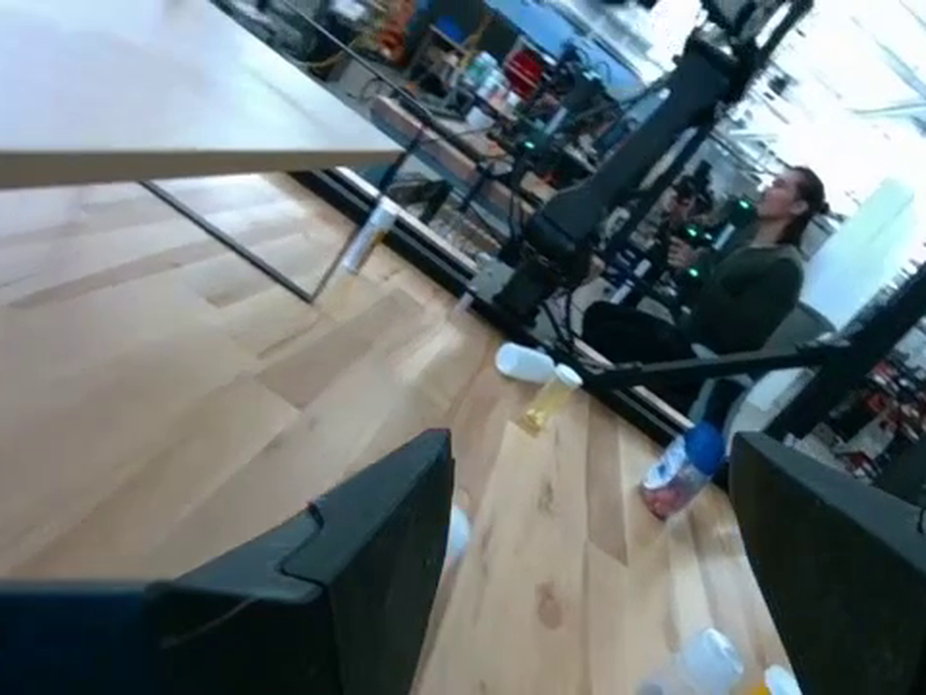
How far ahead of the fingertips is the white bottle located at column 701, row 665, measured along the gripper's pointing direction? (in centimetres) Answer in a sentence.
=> Only counting the approach direction, the white bottle located at column 701, row 665 is forward of the fingertip plane by 17.6 cm.
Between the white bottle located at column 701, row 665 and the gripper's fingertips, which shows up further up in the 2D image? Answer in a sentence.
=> The gripper's fingertips are further up in the 2D image.
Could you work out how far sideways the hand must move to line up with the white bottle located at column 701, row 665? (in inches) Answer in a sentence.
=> With respect to the gripper tips, the lateral displacement of the white bottle located at column 701, row 665 is 3.0 in right.
